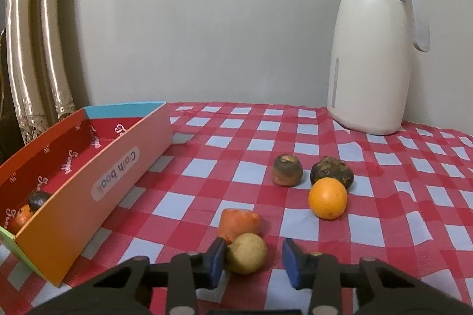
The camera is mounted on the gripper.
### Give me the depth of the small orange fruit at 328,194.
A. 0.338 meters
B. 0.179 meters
B

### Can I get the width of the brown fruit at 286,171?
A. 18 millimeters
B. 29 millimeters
B

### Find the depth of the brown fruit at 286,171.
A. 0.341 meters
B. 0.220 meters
B

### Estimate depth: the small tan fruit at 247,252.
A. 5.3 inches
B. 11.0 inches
A

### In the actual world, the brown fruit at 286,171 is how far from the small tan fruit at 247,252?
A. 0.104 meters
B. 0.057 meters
A

